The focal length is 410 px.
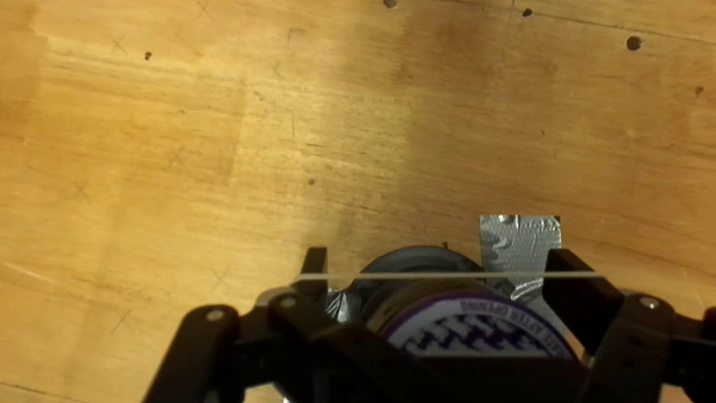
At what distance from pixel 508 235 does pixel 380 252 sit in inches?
3.10

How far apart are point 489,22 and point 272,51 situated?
143mm

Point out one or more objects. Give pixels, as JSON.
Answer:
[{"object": "rubber band", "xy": [425, 275]}]

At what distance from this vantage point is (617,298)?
124mm

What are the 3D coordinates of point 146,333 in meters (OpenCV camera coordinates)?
(-0.133, 0.081, 0.255)

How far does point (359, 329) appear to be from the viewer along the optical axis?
9.5 cm

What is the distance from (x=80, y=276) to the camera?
0.261 meters

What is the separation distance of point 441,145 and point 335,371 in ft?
0.639

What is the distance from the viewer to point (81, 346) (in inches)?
10.07

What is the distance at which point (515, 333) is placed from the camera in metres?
0.132

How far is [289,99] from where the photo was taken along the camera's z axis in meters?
0.268

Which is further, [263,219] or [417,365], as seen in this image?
[263,219]

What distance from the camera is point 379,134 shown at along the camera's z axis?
262 mm

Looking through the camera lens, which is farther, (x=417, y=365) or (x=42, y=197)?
(x=42, y=197)

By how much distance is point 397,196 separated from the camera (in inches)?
10.14

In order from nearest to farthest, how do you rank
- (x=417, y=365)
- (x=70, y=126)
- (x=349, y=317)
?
(x=417, y=365) → (x=349, y=317) → (x=70, y=126)

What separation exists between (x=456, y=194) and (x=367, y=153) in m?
0.061

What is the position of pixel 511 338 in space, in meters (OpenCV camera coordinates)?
(0.048, 0.043, 0.131)
